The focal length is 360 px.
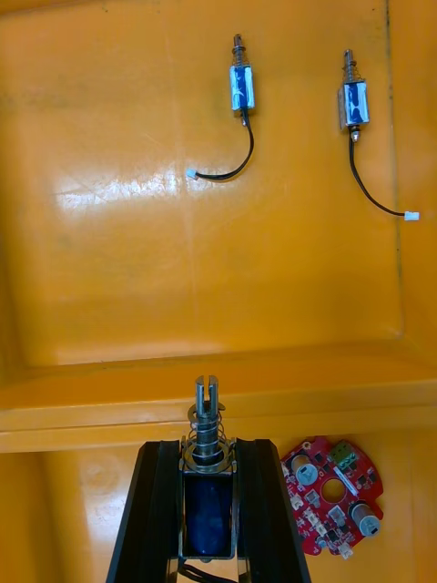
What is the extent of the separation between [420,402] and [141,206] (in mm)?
224

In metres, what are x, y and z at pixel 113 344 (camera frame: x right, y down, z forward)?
(-0.077, 0.049, 0.284)

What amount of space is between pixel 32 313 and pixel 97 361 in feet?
0.213

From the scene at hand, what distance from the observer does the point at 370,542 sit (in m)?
0.288

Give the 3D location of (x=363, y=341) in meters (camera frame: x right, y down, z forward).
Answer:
(0.115, 0.044, 0.268)

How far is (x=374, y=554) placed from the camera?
28.9cm

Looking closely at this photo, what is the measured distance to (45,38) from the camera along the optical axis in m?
0.258

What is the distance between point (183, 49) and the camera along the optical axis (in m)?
0.252

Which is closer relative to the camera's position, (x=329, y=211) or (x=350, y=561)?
(x=329, y=211)

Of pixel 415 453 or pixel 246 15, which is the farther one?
pixel 415 453

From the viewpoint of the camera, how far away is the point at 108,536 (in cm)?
30.7

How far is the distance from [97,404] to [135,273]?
99 mm

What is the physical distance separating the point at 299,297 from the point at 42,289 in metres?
0.200

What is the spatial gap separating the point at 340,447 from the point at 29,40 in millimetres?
384

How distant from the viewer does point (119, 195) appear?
0.881 feet

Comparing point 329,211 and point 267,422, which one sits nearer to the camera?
point 267,422

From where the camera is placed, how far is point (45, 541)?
0.296m

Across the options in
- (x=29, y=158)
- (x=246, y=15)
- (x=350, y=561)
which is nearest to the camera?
(x=246, y=15)

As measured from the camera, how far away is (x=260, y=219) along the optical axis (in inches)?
10.36

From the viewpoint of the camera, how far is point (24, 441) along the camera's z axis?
0.230 meters

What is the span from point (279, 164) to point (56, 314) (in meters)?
0.206

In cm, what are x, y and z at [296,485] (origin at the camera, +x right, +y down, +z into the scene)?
(6.7, 15.8, 27.5)

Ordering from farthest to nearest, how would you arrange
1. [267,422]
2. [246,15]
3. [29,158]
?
1. [29,158]
2. [246,15]
3. [267,422]
